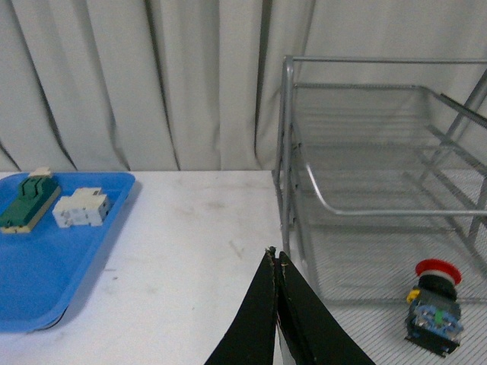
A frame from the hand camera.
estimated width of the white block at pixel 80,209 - 84 millimeters.
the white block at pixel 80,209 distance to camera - 490 millimeters.
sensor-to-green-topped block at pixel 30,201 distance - 515 millimeters.
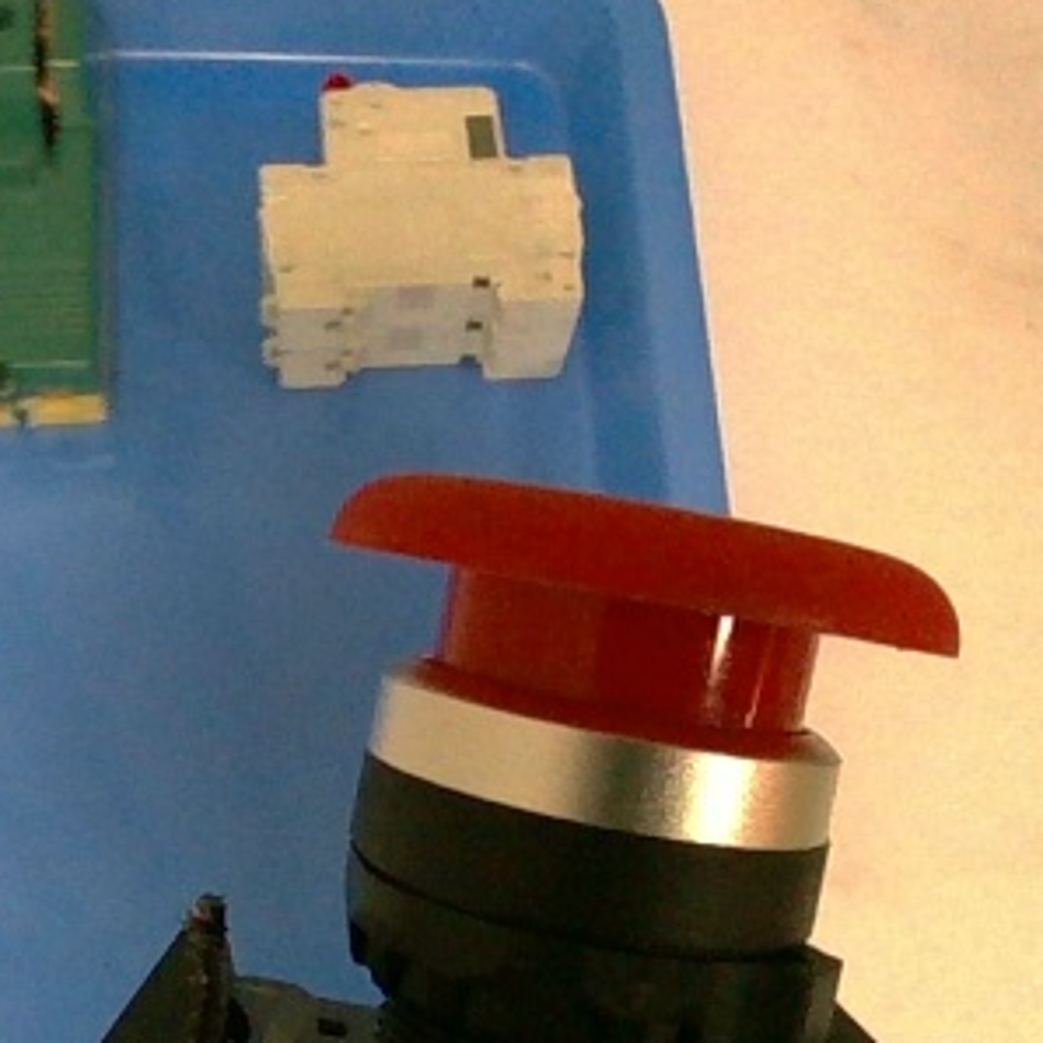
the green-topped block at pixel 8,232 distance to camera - 334 millimeters.
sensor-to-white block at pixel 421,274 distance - 327 millimeters.
